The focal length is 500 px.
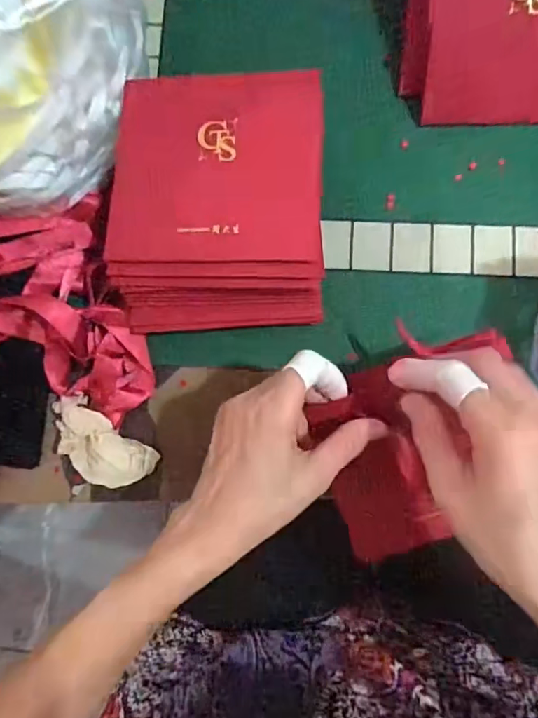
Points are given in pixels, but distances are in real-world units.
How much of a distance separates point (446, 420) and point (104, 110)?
31.1 centimetres

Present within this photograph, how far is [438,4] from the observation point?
38.2cm

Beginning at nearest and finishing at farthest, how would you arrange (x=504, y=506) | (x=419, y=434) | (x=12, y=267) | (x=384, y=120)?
1. (x=504, y=506)
2. (x=419, y=434)
3. (x=12, y=267)
4. (x=384, y=120)

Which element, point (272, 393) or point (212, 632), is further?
point (212, 632)

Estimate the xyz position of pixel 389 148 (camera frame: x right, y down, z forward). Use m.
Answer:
(0.100, -0.173, 0.415)

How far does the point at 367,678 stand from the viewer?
39.7cm

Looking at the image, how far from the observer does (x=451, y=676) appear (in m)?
0.415

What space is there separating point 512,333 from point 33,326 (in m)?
0.355

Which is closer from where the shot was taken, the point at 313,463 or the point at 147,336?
the point at 313,463

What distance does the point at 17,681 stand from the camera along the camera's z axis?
0.909ft

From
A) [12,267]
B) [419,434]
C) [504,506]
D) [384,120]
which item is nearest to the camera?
[504,506]

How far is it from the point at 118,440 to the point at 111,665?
0.501 ft

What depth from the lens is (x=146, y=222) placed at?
0.333m

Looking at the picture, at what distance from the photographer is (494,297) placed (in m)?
0.384

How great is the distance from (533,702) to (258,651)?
0.221m

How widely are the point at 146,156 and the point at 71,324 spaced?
0.431ft

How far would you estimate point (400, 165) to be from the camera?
41.2cm

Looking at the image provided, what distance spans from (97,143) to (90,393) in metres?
0.186

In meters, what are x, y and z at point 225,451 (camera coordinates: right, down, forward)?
(-0.025, 0.054, 0.293)

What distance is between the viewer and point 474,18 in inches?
15.07

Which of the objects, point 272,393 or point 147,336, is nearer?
point 272,393

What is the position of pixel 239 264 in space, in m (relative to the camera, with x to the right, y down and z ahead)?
(-0.020, -0.064, 0.343)

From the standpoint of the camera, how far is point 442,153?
0.408 metres
